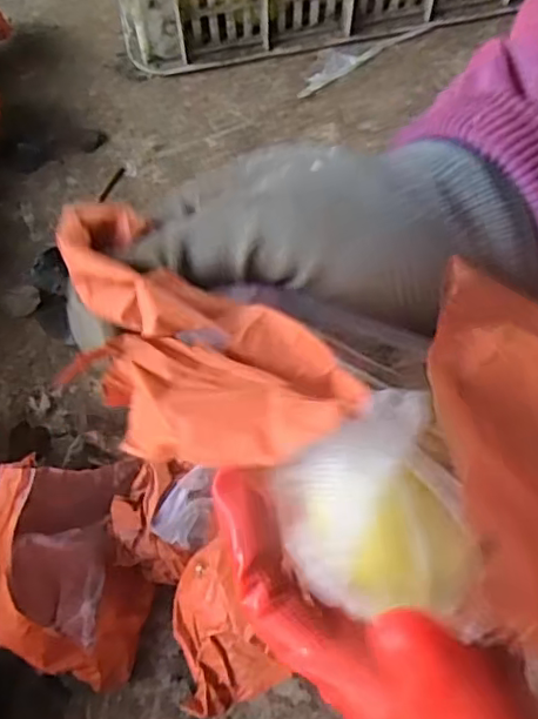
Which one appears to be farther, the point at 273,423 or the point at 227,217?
the point at 227,217

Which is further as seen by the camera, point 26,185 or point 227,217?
point 26,185

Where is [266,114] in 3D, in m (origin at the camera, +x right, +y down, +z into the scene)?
(-0.003, -0.239, 0.665)

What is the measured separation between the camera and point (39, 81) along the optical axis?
2.197ft

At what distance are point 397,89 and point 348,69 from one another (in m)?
0.054

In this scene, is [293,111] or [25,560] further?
[293,111]

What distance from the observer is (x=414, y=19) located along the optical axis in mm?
711

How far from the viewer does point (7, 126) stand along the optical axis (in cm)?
63.7

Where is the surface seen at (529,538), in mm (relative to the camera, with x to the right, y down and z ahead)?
(59, 41, 159)

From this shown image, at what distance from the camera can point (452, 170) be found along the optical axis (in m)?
0.187

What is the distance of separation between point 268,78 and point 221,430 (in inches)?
24.11

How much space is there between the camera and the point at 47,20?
0.710m

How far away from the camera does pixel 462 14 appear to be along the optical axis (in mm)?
716

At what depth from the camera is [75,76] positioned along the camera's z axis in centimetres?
67.9

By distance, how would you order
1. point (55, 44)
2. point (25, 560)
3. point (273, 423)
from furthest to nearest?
point (55, 44)
point (25, 560)
point (273, 423)

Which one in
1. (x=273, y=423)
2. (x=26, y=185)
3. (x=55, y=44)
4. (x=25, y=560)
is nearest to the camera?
(x=273, y=423)

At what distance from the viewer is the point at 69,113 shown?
2.178ft

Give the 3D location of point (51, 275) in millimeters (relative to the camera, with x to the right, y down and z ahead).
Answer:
(-188, -73, 578)

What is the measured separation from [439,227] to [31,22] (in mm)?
683

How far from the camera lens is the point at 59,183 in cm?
62.8

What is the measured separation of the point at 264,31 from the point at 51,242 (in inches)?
11.75

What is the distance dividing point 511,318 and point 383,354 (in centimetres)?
3.4

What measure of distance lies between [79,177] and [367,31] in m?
0.333
